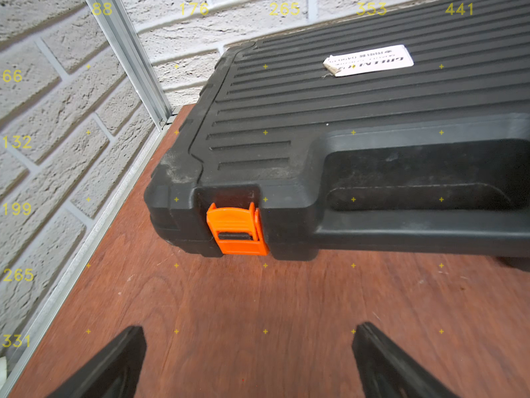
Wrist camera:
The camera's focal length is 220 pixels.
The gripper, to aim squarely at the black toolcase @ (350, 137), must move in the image up.
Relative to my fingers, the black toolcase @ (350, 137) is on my right.
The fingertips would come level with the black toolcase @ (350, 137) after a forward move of 8.2cm.
